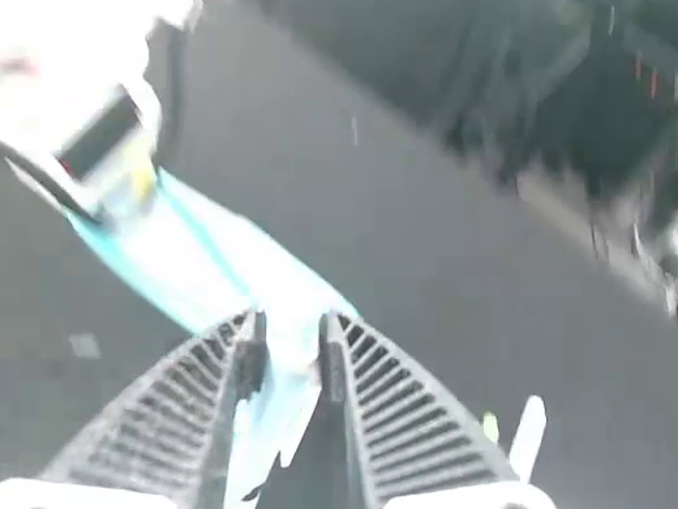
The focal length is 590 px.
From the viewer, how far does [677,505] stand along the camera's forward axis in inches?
15.86

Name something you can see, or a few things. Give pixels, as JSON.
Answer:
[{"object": "pouch", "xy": [196, 265]}]

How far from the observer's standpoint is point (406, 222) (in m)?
0.50

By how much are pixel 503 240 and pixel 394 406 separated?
436 mm

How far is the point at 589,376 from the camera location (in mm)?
450

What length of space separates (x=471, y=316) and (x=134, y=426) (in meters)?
0.39

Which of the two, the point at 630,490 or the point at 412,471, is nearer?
the point at 412,471

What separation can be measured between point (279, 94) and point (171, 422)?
0.51 metres

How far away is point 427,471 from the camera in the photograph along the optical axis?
88 mm

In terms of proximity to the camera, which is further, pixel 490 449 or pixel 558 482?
pixel 558 482

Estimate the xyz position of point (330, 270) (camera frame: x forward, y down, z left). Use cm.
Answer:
(45.4, 1.3, 0.7)

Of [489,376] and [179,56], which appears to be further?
[179,56]

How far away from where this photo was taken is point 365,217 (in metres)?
0.50

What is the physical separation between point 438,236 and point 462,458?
1.375 feet

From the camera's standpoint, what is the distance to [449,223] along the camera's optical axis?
51.2 centimetres

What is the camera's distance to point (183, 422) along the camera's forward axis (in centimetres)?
9.5

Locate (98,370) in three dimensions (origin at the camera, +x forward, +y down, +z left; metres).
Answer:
(0.368, 0.072, 0.149)

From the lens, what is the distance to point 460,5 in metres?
0.72
